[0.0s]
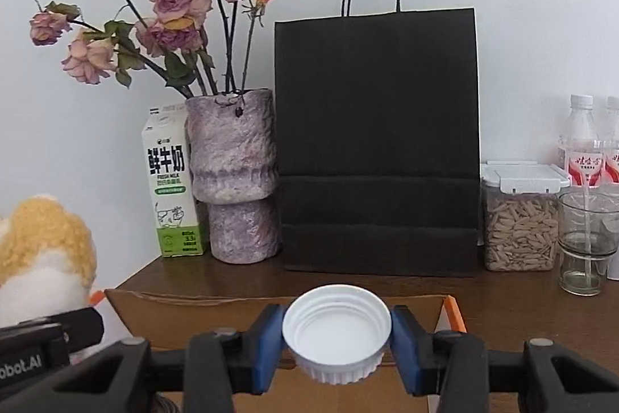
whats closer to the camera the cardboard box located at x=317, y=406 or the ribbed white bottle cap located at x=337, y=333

ribbed white bottle cap

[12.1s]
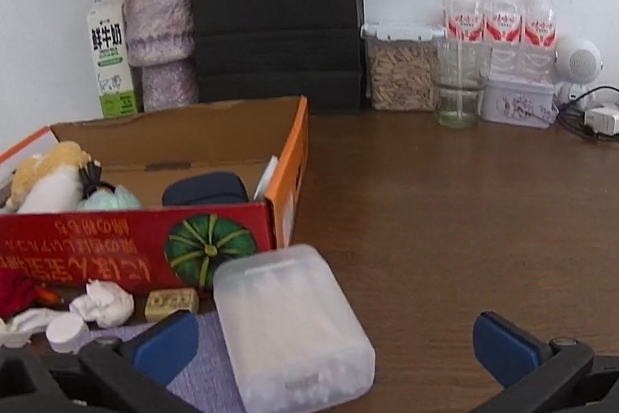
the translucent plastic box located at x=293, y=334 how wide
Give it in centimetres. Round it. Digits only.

6

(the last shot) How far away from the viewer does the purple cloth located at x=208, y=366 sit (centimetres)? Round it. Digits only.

20

